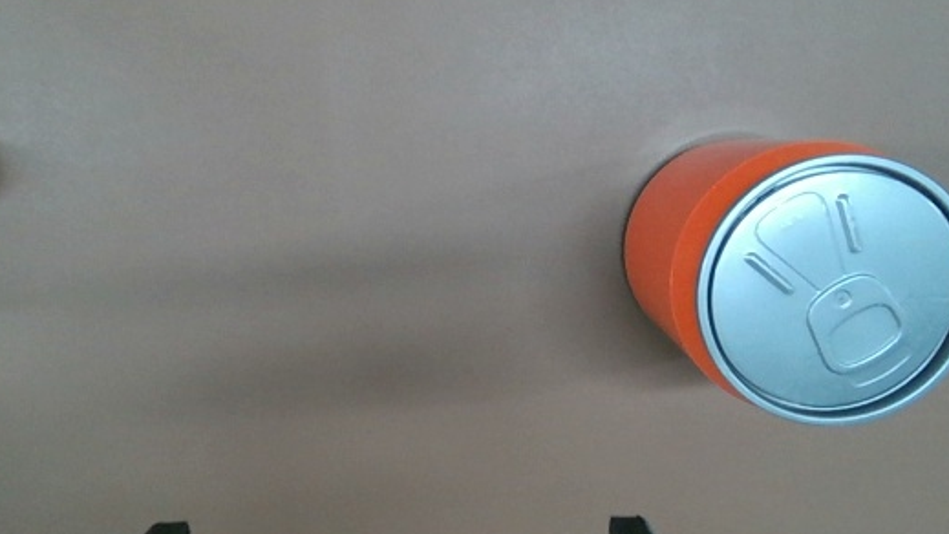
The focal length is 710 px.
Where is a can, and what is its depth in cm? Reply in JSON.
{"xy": [812, 269], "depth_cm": 42.6}
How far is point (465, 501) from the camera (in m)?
0.681
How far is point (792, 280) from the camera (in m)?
0.429
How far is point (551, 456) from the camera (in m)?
0.666
